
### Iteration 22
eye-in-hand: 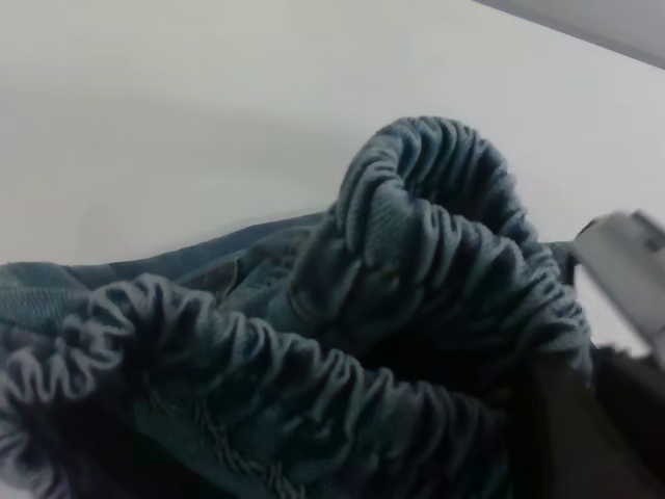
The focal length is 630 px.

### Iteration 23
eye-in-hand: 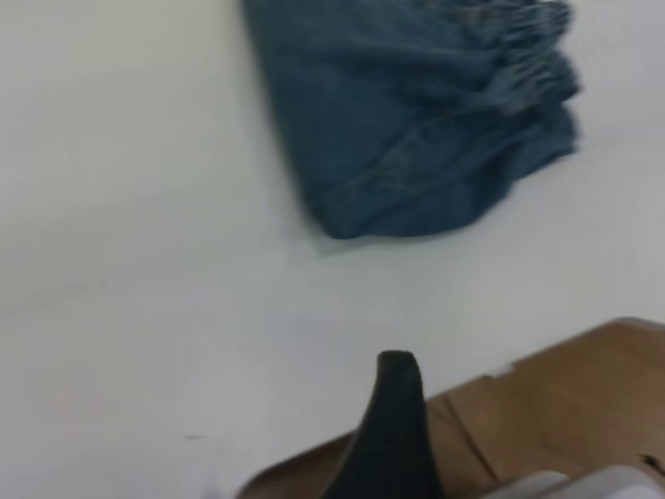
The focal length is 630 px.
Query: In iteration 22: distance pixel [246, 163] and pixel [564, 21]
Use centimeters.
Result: 47.4
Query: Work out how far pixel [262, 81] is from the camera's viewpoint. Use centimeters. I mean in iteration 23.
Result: 55.1
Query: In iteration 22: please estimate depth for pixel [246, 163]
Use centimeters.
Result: 40.6
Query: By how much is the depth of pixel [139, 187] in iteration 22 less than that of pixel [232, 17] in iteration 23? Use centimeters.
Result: 19.9
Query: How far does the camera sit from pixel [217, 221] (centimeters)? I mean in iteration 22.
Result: 38.4
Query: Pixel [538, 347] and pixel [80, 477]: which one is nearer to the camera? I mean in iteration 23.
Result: pixel [80, 477]
